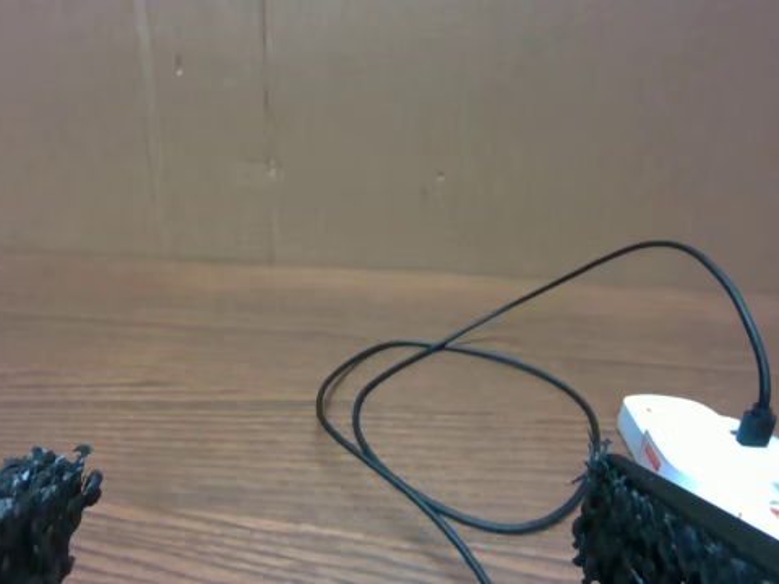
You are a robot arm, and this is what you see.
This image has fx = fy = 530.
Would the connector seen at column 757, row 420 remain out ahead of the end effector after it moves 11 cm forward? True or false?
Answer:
True.
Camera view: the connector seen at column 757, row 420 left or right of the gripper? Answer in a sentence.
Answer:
For the connector seen at column 757, row 420, it's right.
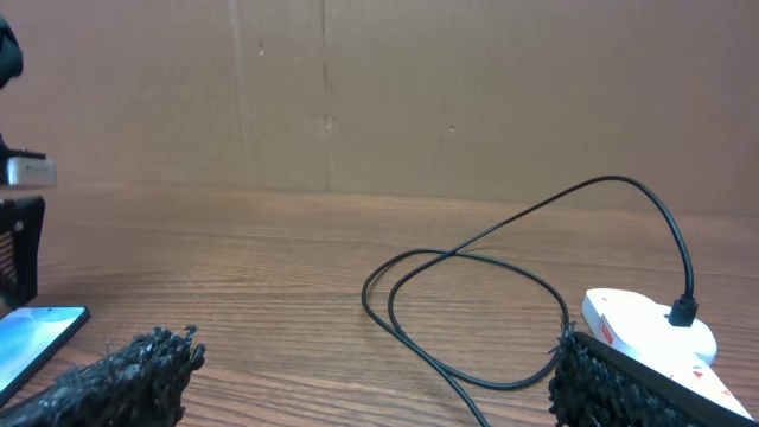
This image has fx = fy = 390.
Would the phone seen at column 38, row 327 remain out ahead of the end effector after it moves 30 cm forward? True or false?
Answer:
False.
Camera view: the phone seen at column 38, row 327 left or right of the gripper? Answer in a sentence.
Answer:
For the phone seen at column 38, row 327, it's left.
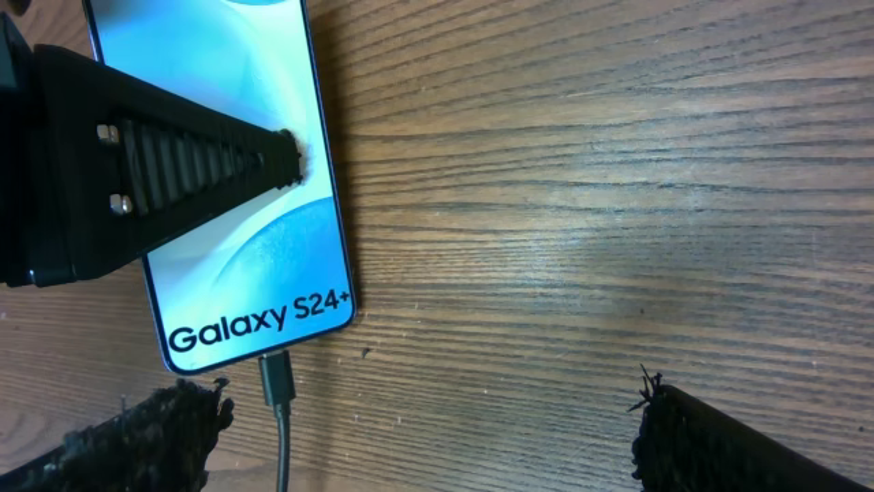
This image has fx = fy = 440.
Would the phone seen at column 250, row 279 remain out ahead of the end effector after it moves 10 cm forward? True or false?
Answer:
False.
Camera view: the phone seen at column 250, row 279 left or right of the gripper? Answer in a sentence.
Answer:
For the phone seen at column 250, row 279, it's left.
